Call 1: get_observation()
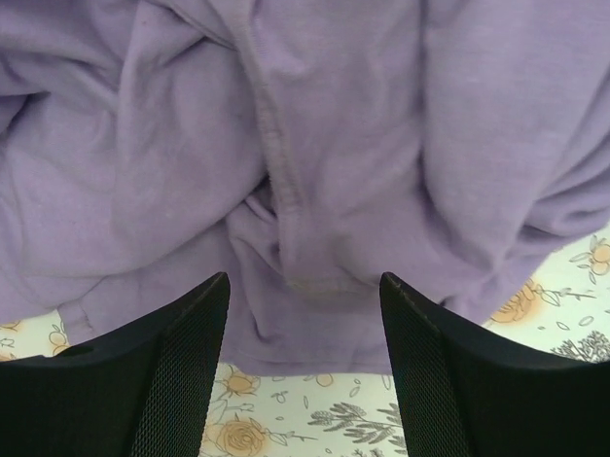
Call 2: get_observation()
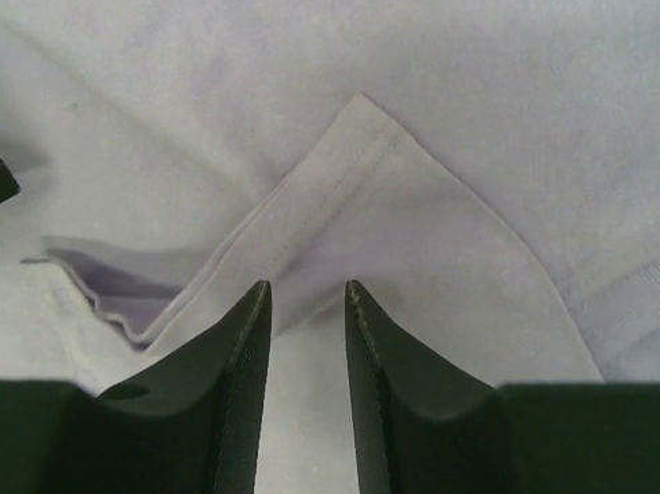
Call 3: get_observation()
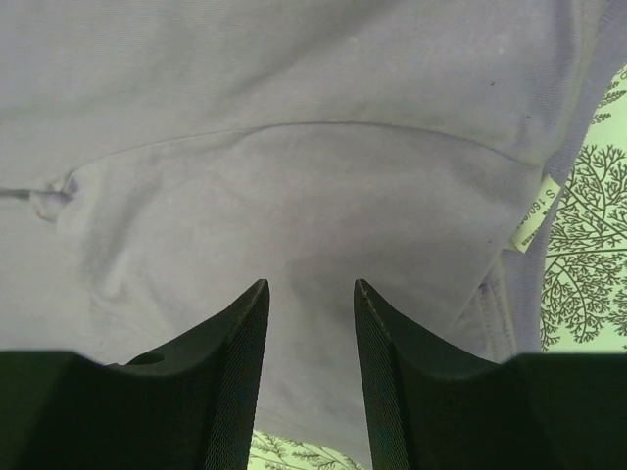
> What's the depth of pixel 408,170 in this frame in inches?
6
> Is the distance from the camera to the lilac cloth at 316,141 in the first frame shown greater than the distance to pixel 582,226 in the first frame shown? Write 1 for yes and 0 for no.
0
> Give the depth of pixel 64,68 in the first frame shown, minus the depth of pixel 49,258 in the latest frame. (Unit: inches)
-3
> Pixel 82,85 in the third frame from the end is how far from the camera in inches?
6
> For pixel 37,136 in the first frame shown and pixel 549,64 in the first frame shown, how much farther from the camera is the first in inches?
3
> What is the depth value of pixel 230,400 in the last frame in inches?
3
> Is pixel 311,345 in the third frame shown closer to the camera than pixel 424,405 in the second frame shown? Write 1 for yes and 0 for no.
0
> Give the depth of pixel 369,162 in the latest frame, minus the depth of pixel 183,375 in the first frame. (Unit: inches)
2
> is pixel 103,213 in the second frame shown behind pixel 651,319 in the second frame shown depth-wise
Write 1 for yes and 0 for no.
1
